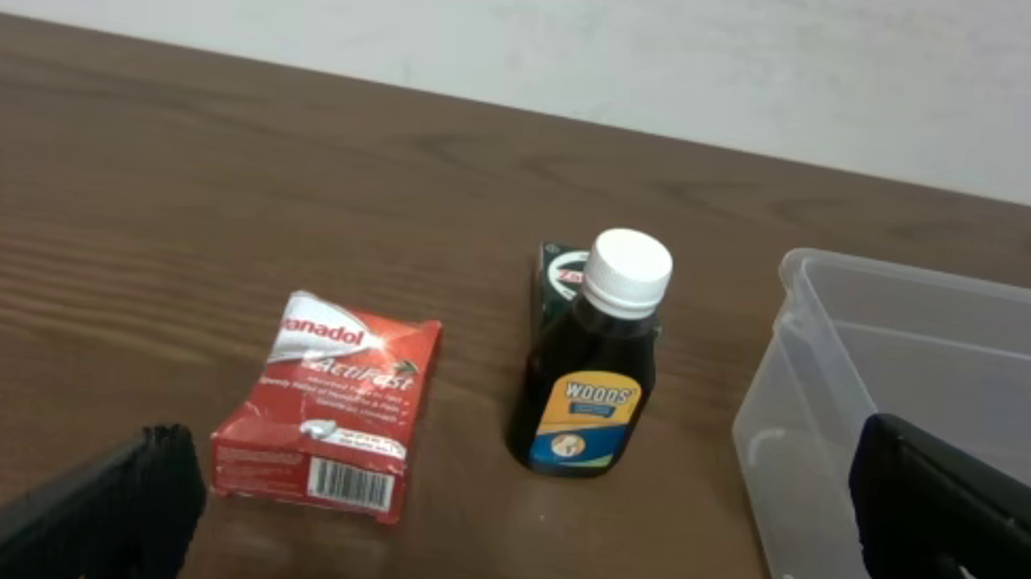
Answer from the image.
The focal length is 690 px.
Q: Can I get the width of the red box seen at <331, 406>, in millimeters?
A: 63 mm
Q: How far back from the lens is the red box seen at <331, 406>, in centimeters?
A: 25.5 cm
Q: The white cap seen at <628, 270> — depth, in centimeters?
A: 24.4 cm
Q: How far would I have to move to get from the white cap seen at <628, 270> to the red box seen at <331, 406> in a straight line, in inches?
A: 4.7 in
